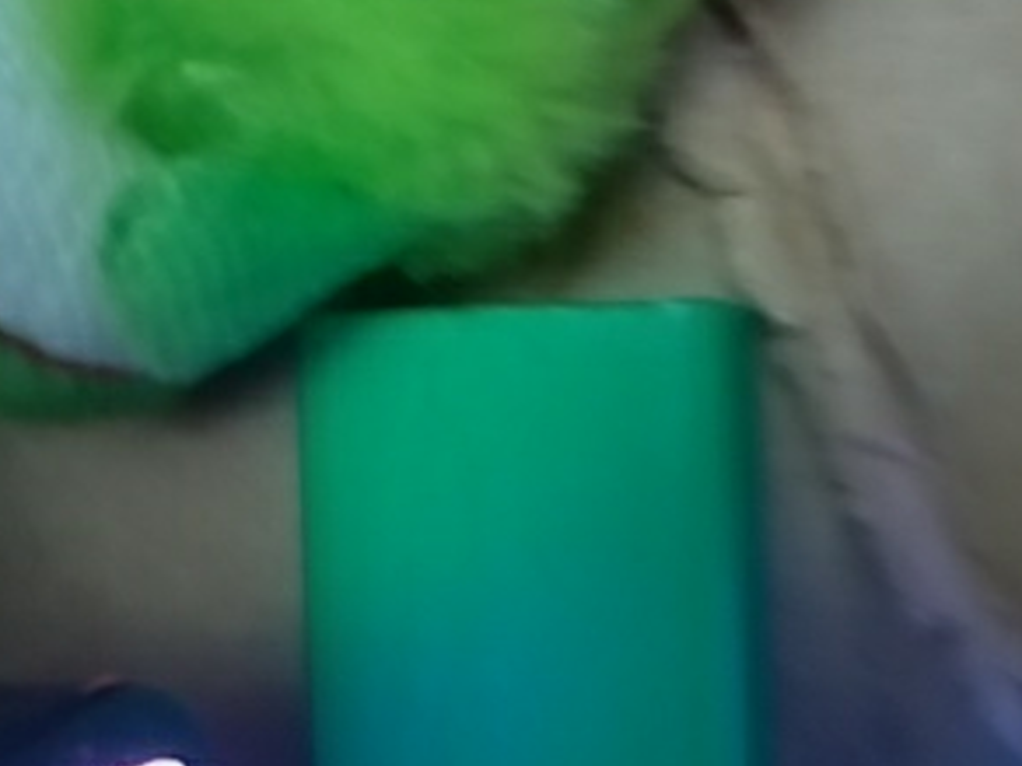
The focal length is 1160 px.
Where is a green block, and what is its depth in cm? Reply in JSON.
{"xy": [530, 480], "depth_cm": 8.2}
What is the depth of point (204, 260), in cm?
7.4
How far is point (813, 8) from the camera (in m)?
0.10
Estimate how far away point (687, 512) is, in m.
0.08
